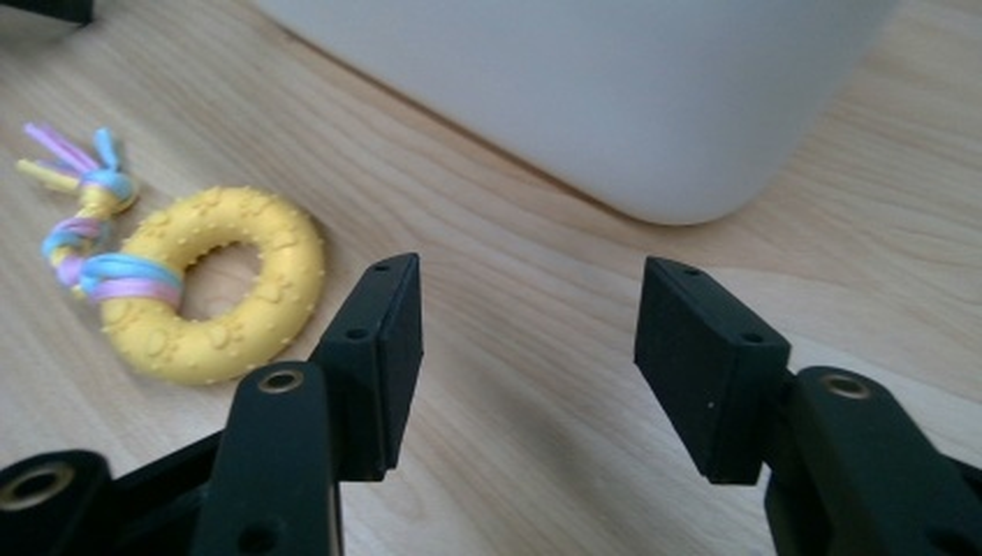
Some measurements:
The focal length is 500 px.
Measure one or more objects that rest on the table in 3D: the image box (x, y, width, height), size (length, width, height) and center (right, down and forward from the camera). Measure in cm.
1. yellow ring toy: [19, 125, 305, 260], [14.8, 6.4, 2.4], [-12.5, -1.3, 17.3] cm

